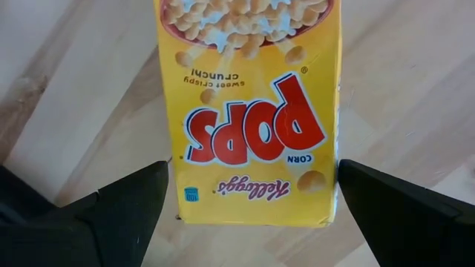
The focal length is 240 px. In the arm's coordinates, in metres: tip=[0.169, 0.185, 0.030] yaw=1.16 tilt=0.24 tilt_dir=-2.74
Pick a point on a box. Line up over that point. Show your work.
Box: pixel (249, 50)
Where the gripper would land: (259, 173)
Error right in the picture: about -0.004 m
Error up in the picture: about 0.053 m
Picture right, in the arm's axes = (cos(yaw), sin(yaw)) = (cos(1.16), sin(1.16)) = (0.399, 0.917)
Picture up, in the arm's axes = (-sin(yaw), cos(yaw)) = (-0.917, 0.399)
Move = error right * picture right + error up * picture up = -0.004 * (0.399, 0.917) + 0.053 * (-0.917, 0.399) = (-0.050, 0.017) m
Goal = tip + move = (0.169, 0.185) + (-0.050, 0.017) = (0.119, 0.202) m
Distance to move = sqrt((-0.050)^2 + 0.017^2) = 0.053 m
Lined up before moving (within 0.02 m)? 0.053 >= 0.02, so no
